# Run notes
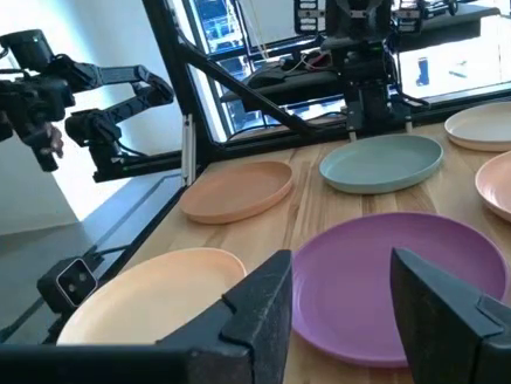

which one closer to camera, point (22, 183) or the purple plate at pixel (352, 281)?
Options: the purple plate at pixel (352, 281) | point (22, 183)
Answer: the purple plate at pixel (352, 281)
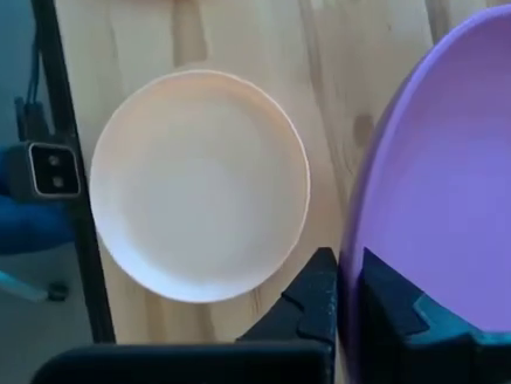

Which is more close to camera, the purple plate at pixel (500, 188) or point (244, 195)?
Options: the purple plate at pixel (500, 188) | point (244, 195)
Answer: the purple plate at pixel (500, 188)
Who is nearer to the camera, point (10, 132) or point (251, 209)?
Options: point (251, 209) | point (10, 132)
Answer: point (251, 209)
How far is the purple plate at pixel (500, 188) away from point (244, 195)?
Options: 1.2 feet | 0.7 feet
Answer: 0.7 feet
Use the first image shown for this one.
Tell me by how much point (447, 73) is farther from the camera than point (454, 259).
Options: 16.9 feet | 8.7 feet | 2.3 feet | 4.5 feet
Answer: 8.7 feet
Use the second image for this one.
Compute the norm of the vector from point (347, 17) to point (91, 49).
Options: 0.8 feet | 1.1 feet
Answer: 0.8 feet
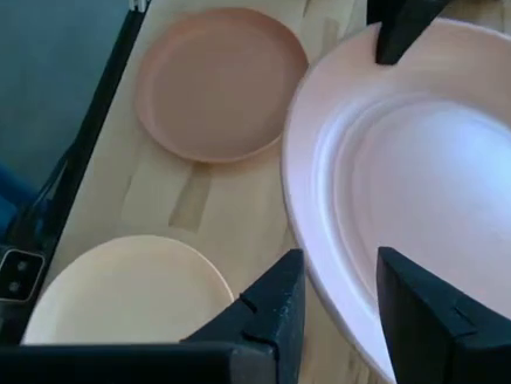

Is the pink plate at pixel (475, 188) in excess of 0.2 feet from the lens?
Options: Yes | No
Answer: Yes
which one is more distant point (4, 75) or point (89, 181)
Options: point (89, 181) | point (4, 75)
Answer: point (4, 75)
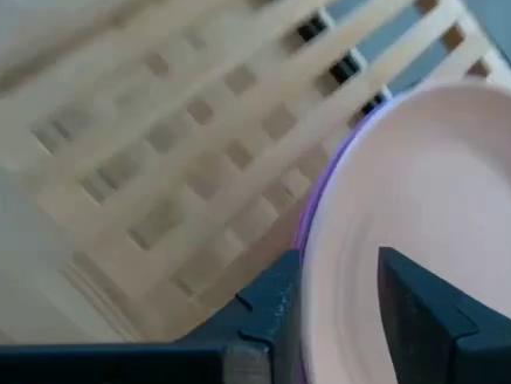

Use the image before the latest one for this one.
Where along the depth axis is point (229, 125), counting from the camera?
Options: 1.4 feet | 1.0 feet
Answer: 1.4 feet
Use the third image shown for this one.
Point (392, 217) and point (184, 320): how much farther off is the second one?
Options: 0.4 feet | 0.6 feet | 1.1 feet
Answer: 0.6 feet
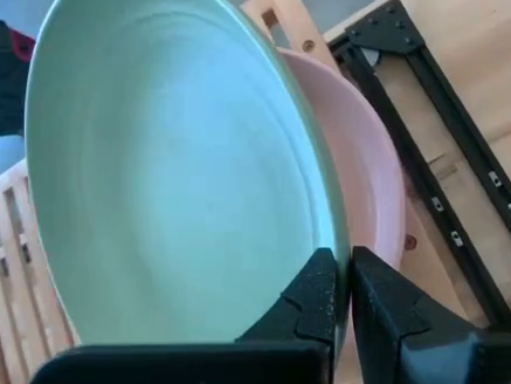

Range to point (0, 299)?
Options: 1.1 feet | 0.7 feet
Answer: 1.1 feet
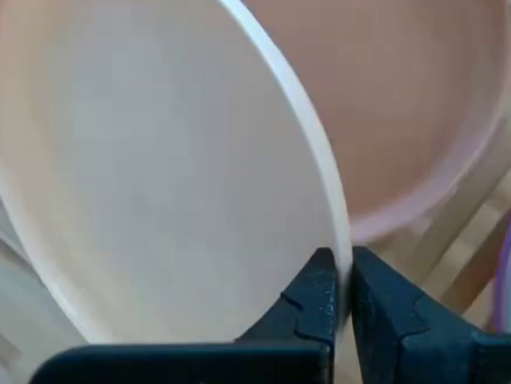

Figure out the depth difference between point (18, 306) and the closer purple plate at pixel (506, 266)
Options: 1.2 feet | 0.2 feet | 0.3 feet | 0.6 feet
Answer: 1.2 feet
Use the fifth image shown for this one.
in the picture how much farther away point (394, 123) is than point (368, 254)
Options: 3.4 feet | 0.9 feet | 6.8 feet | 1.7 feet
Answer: 0.9 feet
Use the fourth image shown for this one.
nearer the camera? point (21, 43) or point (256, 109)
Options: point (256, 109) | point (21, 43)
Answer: point (256, 109)
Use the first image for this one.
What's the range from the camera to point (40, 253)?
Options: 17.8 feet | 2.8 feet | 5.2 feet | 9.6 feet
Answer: 9.6 feet
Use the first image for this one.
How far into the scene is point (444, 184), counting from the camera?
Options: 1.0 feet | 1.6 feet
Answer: 1.6 feet
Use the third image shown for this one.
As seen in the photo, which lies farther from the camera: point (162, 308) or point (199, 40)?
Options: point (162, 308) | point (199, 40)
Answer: point (199, 40)
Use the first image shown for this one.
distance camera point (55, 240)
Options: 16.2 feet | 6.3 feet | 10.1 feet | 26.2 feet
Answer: 10.1 feet
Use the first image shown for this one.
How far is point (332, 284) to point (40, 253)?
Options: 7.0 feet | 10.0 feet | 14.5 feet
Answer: 10.0 feet
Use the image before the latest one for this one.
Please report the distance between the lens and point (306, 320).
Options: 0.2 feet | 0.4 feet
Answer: 0.2 feet
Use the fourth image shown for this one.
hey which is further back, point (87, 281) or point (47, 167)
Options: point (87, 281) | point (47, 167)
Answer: point (87, 281)
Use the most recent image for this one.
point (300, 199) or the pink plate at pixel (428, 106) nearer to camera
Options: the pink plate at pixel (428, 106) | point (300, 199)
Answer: point (300, 199)
